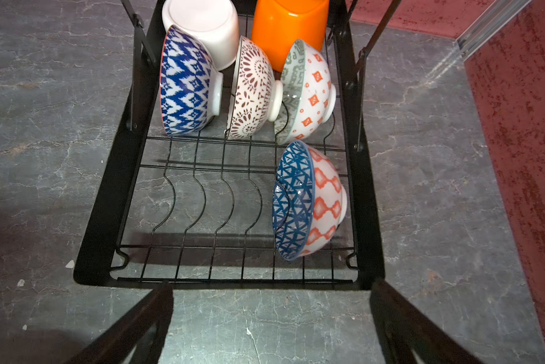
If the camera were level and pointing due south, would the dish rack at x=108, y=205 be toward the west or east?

East

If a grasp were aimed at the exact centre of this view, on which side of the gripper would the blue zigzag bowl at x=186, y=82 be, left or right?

Left

